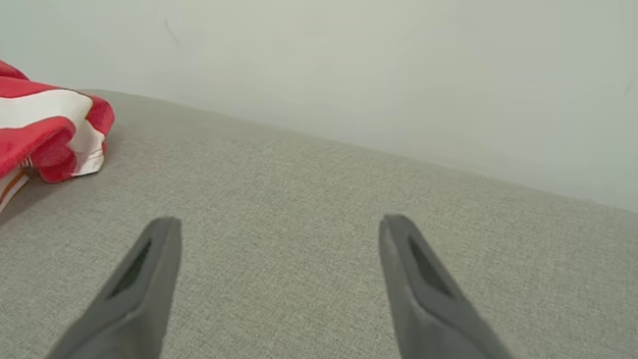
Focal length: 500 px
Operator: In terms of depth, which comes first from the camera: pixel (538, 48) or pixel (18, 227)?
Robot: Pixel (18, 227)
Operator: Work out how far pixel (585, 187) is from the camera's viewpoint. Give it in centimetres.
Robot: 50.1 centimetres
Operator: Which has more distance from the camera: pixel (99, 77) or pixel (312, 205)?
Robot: Pixel (99, 77)
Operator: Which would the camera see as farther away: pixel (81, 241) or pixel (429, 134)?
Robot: Pixel (429, 134)
